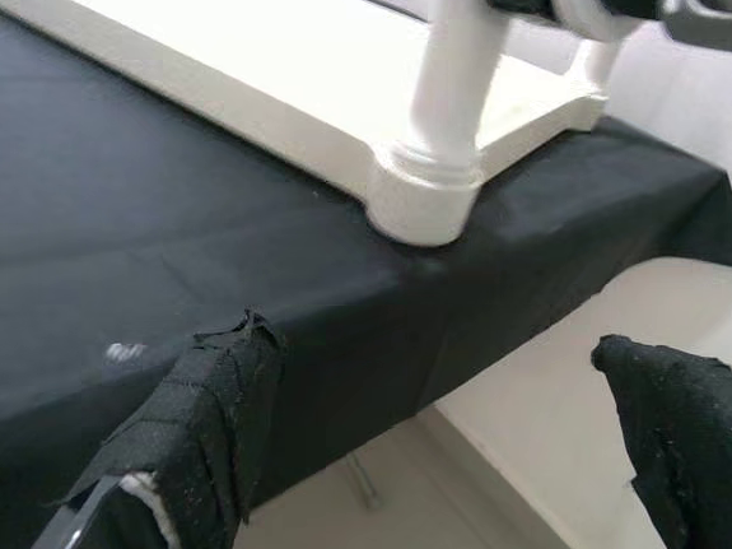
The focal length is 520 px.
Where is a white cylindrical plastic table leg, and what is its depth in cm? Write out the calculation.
Pixel: (423, 191)
Edges: (404, 240), (487, 5)
Span in the image = sqrt((487 - 404)^2 + (240 - 5)^2) = 249 px
Real span ≈ 10.4 cm
Distance from the camera = focal length * real span / span in the image = 520 * 10.4 / 249 = 21.7 cm
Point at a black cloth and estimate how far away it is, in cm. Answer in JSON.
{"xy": [150, 226], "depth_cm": 20.5}
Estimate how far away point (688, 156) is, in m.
0.500
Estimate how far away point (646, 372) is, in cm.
8.9
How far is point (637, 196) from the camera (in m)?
0.399
